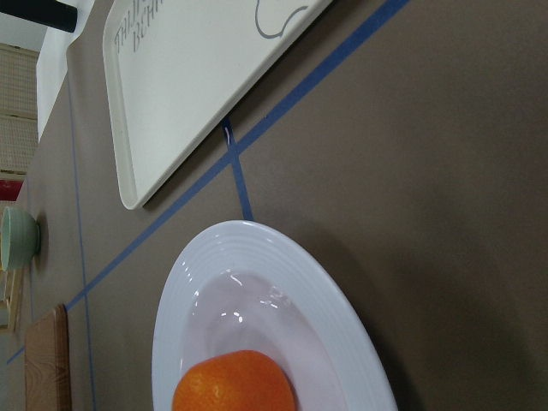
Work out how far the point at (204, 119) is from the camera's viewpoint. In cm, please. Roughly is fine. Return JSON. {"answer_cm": 32}
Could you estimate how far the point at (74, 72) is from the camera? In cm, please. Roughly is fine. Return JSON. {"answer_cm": 66}
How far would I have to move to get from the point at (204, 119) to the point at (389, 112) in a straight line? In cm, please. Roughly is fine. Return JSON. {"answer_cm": 17}
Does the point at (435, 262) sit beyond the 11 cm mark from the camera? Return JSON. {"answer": true}
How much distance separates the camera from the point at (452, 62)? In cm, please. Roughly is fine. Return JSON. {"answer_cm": 17}
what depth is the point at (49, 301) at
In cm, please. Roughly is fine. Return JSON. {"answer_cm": 75}
